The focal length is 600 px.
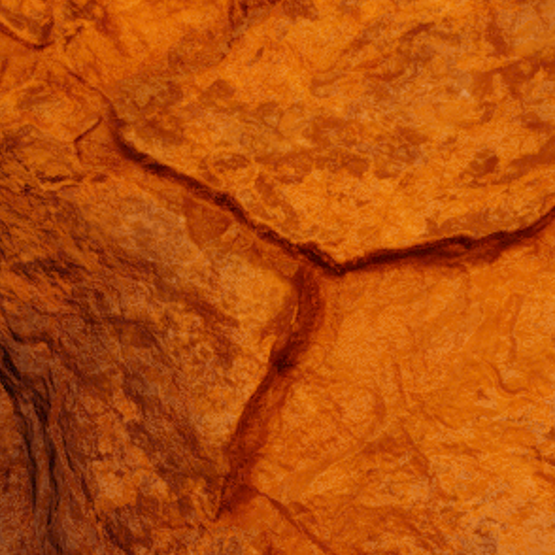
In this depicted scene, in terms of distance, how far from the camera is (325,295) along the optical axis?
4.39ft

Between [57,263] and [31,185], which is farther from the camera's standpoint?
[57,263]

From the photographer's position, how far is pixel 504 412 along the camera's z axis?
122cm

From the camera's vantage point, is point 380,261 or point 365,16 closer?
point 380,261

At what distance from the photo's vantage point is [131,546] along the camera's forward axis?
1.47 metres

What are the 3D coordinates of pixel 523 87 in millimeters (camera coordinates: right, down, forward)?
(507, -381, 1351)

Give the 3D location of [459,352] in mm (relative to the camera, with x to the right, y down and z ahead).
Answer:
(374, 162, 1262)

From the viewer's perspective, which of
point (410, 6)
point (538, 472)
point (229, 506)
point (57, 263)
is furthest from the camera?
point (57, 263)

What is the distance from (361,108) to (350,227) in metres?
0.29

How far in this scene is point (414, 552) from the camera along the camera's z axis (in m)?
1.24

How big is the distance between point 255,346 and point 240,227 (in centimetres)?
27

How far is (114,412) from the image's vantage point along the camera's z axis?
1563mm

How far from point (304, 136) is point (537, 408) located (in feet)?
2.57

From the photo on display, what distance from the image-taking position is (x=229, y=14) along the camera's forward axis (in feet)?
5.16

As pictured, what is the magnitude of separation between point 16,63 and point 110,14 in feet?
0.91

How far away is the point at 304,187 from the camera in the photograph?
4.62ft

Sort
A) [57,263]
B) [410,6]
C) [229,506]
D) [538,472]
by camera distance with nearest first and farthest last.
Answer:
1. [538,472]
2. [229,506]
3. [410,6]
4. [57,263]

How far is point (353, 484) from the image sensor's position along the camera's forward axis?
1.26 metres

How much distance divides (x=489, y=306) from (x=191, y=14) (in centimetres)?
101

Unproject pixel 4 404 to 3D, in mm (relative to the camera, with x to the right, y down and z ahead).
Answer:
(-919, 433, 1943)

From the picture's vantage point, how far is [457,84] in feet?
4.59

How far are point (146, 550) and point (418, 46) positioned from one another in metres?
1.35
